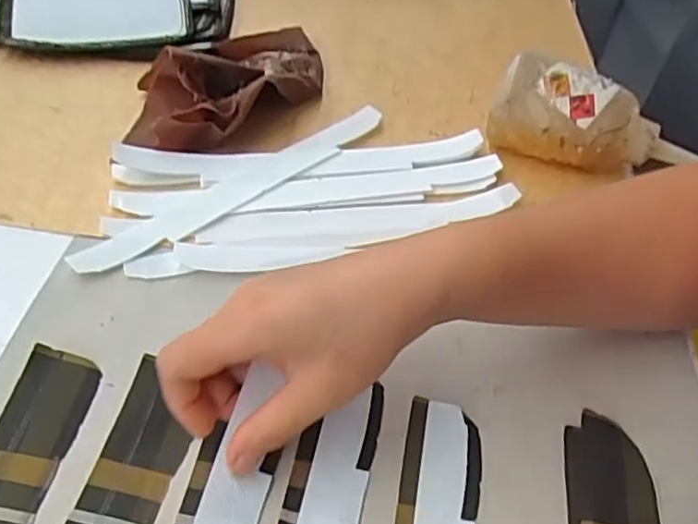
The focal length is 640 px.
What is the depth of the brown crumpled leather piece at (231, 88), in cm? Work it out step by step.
Edge pixels: (131, 125), (322, 94)
Physical span ≈ 15.1 cm
Apparent span = √((322 - 131)² + (125 - 94)²) = 193 px
Distance from the camera = focal length · physical span / apparent span = 640 · 15.1 / 193 = 50.1 cm
